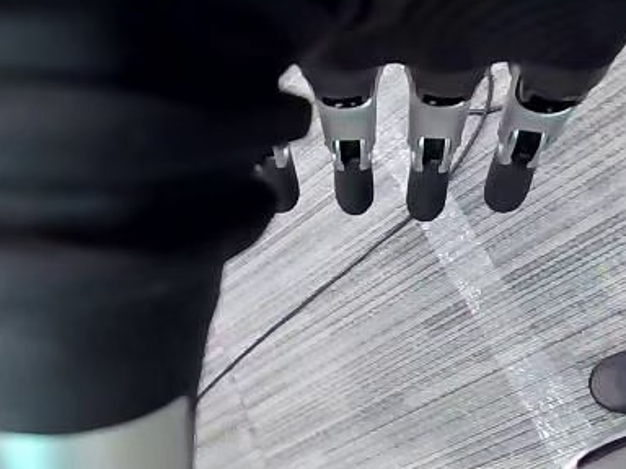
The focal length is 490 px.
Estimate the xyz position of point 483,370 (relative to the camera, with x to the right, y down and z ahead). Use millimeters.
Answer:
(203, 161, 561)

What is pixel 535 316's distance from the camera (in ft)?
1.780

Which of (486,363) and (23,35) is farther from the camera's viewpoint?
(486,363)

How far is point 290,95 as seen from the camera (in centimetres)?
6.3

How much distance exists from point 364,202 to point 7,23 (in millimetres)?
142

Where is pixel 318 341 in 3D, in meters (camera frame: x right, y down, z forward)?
(0.008, 0.147, 0.666)

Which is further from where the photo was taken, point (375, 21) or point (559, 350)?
point (559, 350)

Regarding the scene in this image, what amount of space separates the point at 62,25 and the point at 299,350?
25.93 inches

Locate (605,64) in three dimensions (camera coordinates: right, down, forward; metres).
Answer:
(0.053, -0.031, 0.090)

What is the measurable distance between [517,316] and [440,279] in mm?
100

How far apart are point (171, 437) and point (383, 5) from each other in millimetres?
66

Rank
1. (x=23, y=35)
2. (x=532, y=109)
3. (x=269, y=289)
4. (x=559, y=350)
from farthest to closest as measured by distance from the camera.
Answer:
(x=269, y=289) → (x=559, y=350) → (x=532, y=109) → (x=23, y=35)

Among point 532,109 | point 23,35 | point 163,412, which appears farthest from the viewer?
point 532,109

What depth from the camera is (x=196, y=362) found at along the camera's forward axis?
6.8cm

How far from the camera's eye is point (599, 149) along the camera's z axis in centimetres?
53.4

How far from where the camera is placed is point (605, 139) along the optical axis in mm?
533

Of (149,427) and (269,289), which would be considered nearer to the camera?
(149,427)

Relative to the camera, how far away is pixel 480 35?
79mm

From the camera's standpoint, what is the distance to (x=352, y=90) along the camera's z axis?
124 mm

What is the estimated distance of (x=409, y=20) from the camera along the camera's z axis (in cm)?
7.6

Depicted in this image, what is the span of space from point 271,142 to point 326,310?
0.615 metres

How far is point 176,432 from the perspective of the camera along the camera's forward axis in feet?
0.223
